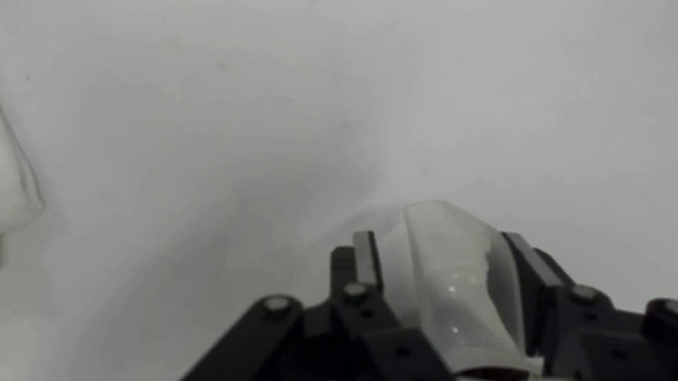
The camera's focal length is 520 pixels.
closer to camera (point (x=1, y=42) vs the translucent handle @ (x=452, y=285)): The translucent handle @ (x=452, y=285)
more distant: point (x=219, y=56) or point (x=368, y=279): Point (x=219, y=56)
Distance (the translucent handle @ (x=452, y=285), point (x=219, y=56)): 13.7 cm
